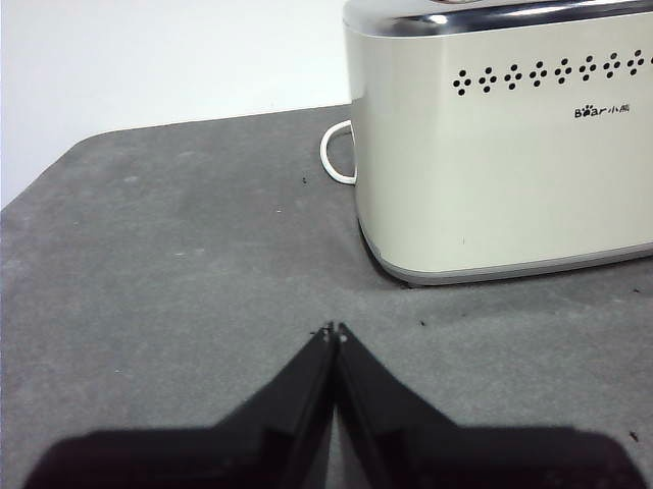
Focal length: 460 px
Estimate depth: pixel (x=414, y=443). 2.2 in
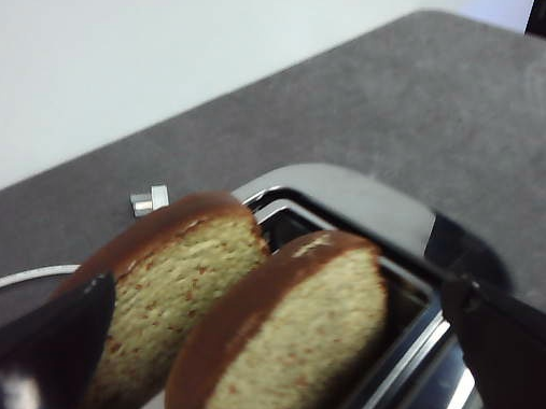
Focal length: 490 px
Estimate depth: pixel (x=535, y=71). 30.7 in
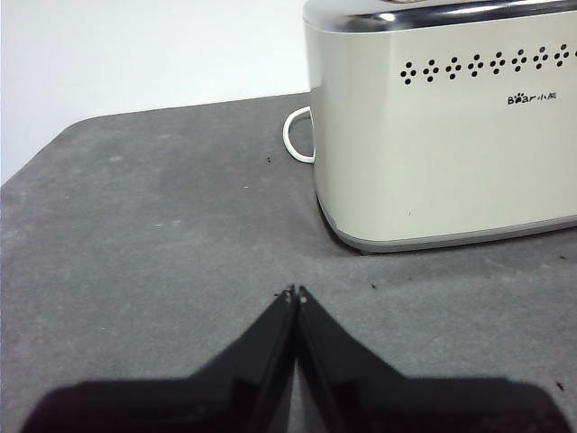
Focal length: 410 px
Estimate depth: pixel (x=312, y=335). 3.8 in
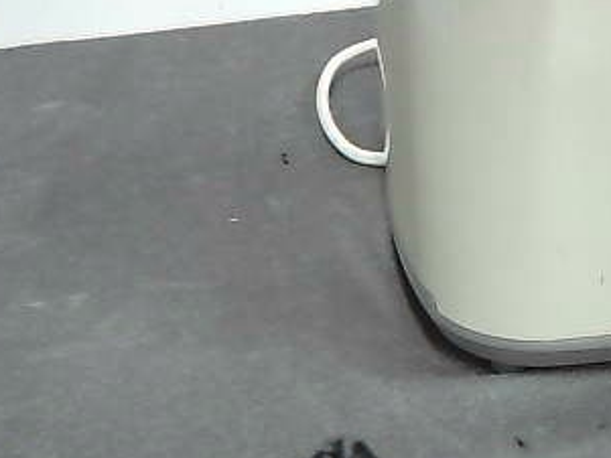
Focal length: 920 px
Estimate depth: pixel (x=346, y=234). 17.0 in
